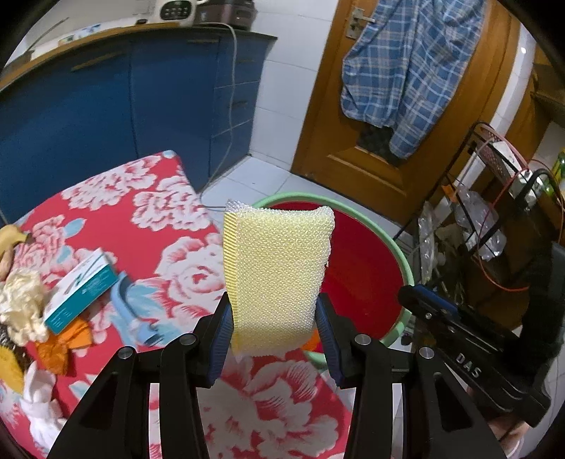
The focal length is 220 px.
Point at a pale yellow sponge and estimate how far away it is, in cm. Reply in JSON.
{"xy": [275, 252], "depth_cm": 10.0}
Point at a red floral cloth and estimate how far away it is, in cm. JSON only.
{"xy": [269, 407], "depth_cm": 13.3}
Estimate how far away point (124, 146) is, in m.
0.484
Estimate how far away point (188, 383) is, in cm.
5.5
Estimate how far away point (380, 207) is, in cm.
116.4
